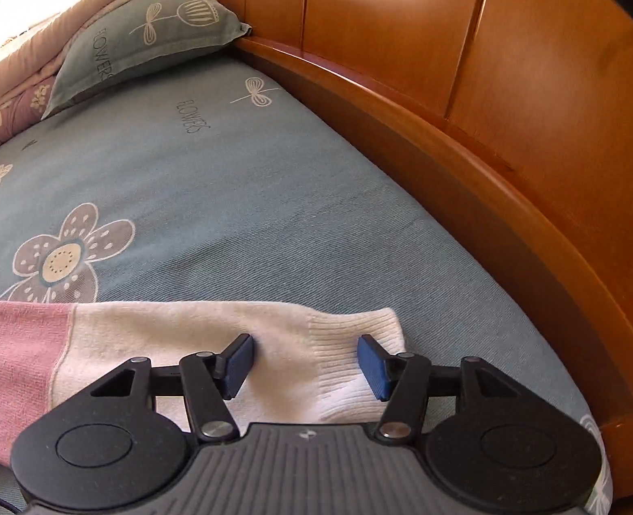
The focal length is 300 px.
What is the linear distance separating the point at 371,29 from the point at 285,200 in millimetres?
196

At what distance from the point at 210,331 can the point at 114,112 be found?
44.5 centimetres

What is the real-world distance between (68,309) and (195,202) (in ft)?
0.418

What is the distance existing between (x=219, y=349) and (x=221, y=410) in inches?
3.40

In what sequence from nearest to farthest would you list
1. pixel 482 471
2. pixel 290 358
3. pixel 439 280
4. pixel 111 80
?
pixel 482 471 < pixel 290 358 < pixel 439 280 < pixel 111 80

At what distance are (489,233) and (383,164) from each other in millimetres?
119

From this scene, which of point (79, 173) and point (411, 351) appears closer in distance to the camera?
point (411, 351)

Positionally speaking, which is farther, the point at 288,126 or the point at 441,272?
the point at 288,126

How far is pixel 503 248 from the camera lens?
0.604 ft

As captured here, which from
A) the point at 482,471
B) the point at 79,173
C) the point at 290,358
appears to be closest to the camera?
the point at 482,471

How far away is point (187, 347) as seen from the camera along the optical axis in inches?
5.66

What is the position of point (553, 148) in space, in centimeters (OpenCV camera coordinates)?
(14.7, -6.9, 13.6)

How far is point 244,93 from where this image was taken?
384 millimetres

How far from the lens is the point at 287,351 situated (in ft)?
0.476

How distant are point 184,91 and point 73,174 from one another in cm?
22.5

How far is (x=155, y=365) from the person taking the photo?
135 mm

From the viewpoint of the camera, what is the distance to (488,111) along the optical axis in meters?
0.170

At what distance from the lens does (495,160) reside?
172 mm

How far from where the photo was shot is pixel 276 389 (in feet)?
0.438

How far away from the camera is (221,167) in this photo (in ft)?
0.845

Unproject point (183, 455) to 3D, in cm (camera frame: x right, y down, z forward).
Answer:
(-2.6, 3.8, 4.6)

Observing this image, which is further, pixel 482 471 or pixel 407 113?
pixel 407 113

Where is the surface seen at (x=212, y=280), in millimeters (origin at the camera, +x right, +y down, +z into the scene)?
(-63, 14, 175)
